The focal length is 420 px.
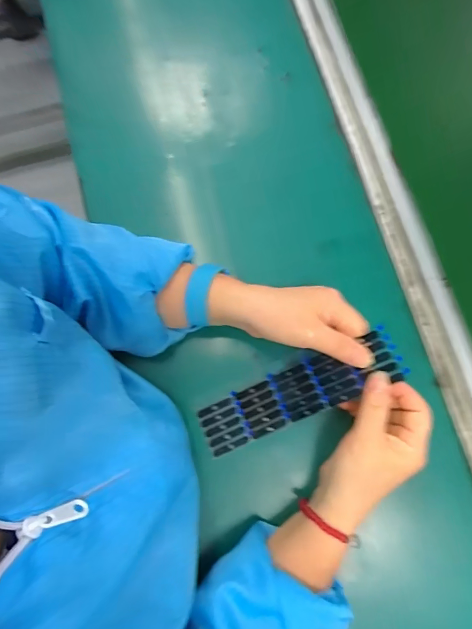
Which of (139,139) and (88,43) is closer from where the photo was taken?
(88,43)

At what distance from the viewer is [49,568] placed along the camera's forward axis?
21.0 cm

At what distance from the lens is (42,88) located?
1.37 meters

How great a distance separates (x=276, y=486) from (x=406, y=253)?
266mm

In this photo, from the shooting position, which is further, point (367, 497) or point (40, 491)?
point (367, 497)

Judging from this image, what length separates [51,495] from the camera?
0.23 metres

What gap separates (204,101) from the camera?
109.1 centimetres

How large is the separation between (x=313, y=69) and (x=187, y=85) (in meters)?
0.34

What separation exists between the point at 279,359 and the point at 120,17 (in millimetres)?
1009

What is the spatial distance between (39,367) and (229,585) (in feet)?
0.70

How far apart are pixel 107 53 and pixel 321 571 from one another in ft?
3.98

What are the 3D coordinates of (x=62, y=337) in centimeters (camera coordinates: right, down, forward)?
(-12.8, 1.7, 30.9)

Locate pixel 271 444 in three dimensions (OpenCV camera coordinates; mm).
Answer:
(35, 130, 417)

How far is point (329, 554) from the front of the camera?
0.32m

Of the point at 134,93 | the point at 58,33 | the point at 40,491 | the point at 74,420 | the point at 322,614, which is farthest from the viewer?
the point at 134,93

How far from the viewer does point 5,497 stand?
8.16 inches

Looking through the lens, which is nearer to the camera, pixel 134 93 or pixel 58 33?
pixel 58 33

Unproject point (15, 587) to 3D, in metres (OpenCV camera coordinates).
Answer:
(-0.102, 0.126, 0.194)

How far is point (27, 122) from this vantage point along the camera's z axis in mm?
1069

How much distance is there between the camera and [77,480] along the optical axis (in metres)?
0.24

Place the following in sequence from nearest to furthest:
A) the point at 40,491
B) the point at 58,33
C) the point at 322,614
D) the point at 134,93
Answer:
the point at 40,491
the point at 322,614
the point at 58,33
the point at 134,93

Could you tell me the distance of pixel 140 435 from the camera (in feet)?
0.93

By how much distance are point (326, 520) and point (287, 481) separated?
7.2 cm
